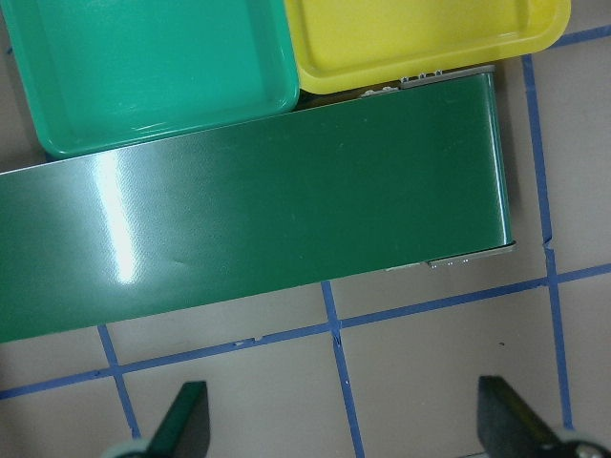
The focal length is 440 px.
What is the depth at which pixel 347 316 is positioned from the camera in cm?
48.2

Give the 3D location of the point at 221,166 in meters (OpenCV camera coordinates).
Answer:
(-0.074, -0.055, 0.382)

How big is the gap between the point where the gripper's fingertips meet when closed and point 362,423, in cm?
38.7

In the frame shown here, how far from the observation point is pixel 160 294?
39.8cm

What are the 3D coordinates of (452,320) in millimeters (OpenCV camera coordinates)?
(160, 98, 484)

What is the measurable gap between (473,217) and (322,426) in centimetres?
29.4

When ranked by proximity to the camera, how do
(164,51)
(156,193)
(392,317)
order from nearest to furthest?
(156,193), (164,51), (392,317)

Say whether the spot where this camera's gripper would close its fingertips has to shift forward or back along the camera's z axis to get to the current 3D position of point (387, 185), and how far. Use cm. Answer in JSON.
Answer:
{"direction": "forward", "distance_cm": 22.5}

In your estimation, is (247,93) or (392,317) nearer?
(247,93)

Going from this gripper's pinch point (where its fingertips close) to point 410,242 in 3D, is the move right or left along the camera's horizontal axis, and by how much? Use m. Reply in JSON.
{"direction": "right", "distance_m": 0.079}

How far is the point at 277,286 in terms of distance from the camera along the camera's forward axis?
1.309 feet

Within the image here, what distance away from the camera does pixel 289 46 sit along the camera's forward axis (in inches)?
15.79

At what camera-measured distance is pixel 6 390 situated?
495 millimetres

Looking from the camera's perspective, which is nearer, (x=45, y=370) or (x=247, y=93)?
(x=247, y=93)

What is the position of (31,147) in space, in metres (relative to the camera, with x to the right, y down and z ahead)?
(-0.279, -0.085, 0.449)

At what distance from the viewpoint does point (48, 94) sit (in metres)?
0.425

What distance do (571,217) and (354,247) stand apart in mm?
247

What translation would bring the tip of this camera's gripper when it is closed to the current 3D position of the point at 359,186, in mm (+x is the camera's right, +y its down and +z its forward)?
(34, -96, 225)

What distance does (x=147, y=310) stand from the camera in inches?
15.76

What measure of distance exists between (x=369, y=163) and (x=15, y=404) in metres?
0.476

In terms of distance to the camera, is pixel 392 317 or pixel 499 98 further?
pixel 392 317

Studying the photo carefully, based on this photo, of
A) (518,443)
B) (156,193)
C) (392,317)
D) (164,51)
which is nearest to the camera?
(518,443)

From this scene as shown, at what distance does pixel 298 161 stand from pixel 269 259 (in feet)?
0.293

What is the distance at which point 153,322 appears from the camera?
481mm

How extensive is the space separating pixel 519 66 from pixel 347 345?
337 mm

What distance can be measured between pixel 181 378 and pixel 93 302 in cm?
14.8

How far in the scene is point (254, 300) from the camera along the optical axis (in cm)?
47.7
